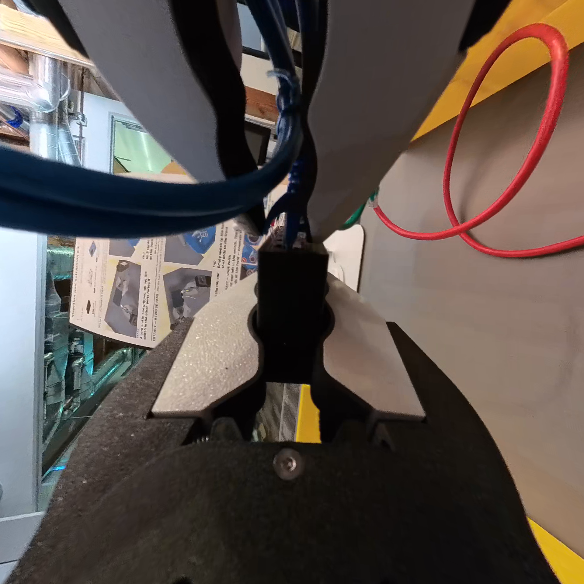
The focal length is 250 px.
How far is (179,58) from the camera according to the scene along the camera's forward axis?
45 mm

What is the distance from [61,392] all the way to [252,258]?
4115 millimetres

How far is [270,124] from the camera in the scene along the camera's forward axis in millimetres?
2878

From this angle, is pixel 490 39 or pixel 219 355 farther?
pixel 490 39

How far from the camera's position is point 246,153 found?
6.9cm

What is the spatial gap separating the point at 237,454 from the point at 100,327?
0.513 meters

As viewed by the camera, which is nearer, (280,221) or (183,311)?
(280,221)

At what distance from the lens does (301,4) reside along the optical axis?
0.067m

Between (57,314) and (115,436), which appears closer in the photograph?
(115,436)

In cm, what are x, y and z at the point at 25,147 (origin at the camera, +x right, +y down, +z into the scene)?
(-325.2, -175.8, 298.5)

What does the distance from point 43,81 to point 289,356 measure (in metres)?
3.611

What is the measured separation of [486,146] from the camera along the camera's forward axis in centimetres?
24.2

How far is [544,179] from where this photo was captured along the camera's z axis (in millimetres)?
197

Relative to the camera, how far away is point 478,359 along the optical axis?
0.762ft

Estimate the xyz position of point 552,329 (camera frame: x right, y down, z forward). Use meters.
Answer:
(0.197, 0.028, 0.185)

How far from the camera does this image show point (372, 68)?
41 mm

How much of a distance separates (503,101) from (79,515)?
0.374 meters
